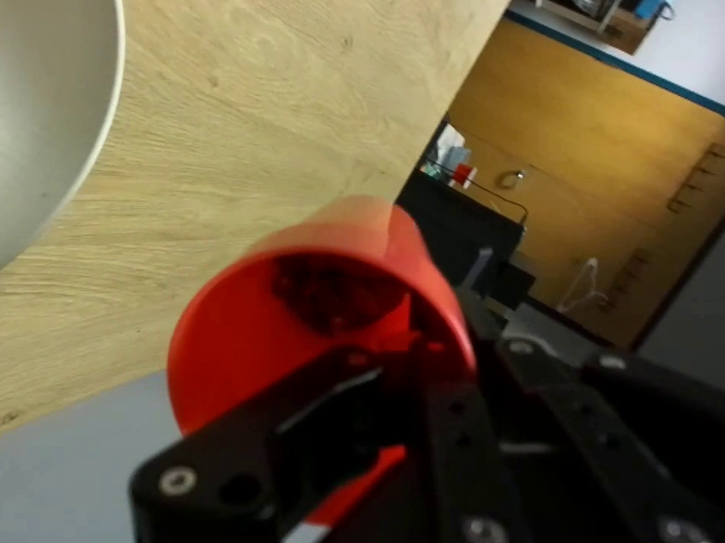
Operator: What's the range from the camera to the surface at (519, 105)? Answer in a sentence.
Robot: Measured from the camera, the surface at (519, 105) is 325 centimeters away.
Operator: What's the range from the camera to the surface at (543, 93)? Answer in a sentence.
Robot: Measured from the camera, the surface at (543, 93) is 322 centimeters away.
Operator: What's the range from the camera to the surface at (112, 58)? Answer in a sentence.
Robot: Measured from the camera, the surface at (112, 58) is 18 centimeters away.
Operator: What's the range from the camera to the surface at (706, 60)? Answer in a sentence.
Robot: Measured from the camera, the surface at (706, 60) is 304 centimeters away.
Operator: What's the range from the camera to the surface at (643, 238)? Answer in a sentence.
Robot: Measured from the camera, the surface at (643, 238) is 311 centimeters away.
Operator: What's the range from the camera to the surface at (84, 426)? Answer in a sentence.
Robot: Measured from the camera, the surface at (84, 426) is 39 centimeters away.
